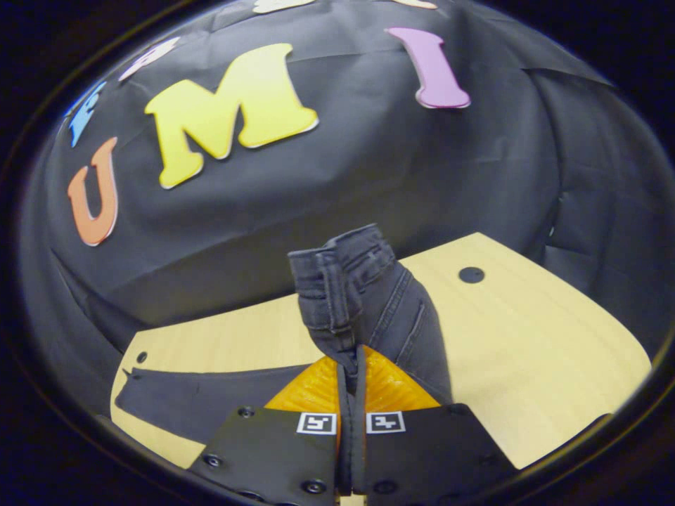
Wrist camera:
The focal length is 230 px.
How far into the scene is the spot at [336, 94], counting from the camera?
40.0 centimeters.
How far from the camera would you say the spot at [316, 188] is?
48.6 centimeters.
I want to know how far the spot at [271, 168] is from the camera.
45.0 centimeters.
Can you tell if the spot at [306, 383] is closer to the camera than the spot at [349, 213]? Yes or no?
Yes.
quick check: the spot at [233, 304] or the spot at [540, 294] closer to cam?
The spot at [540, 294].
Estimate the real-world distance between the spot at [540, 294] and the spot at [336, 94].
62.2 centimeters.
